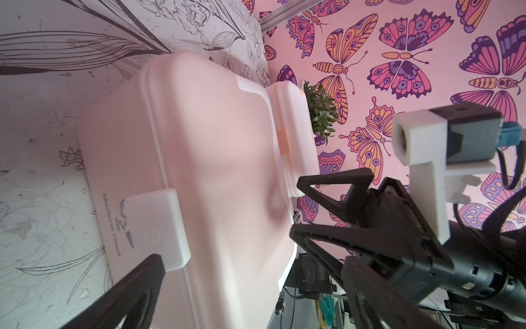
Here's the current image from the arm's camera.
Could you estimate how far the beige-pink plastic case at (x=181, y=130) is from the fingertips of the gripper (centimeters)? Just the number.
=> 8.4
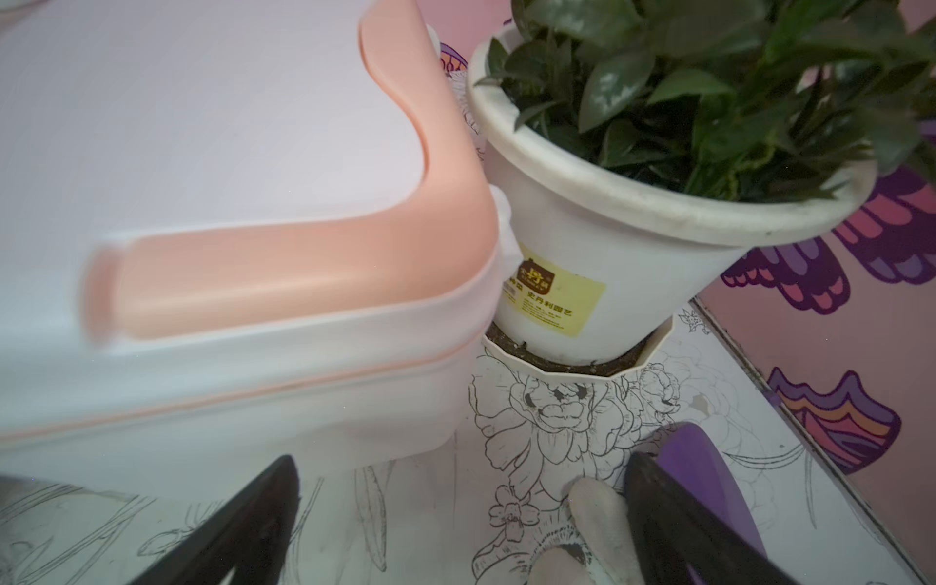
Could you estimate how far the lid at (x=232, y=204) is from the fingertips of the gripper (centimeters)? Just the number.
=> 8.7
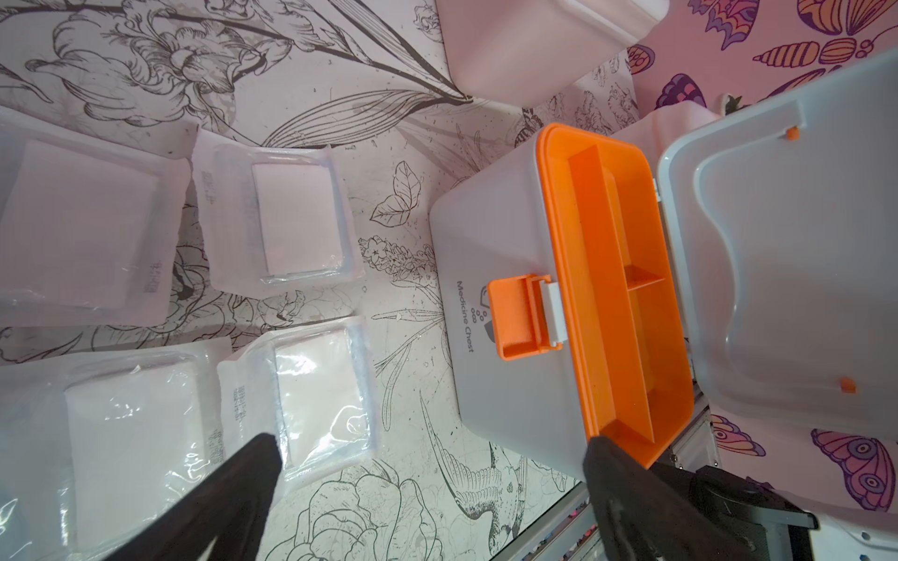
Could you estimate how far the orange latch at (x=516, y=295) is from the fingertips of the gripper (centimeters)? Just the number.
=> 11.7
